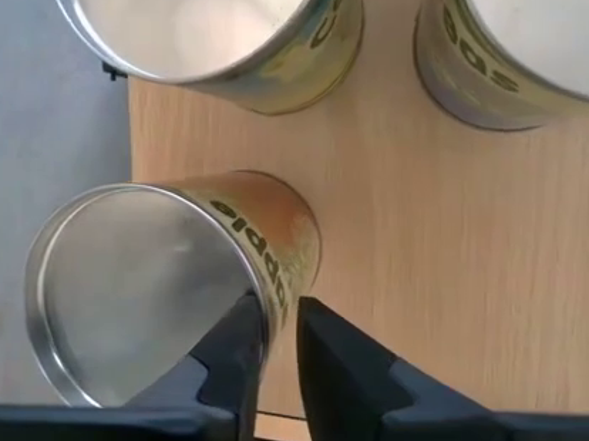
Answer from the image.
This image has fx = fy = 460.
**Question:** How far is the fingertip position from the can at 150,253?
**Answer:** 1.3 in

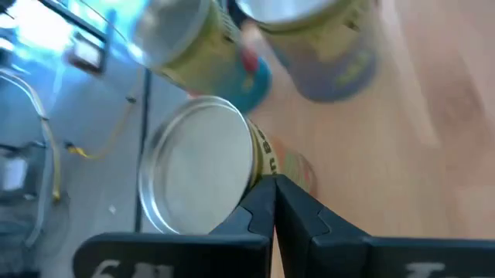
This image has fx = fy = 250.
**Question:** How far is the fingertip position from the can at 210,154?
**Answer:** 1.6 in

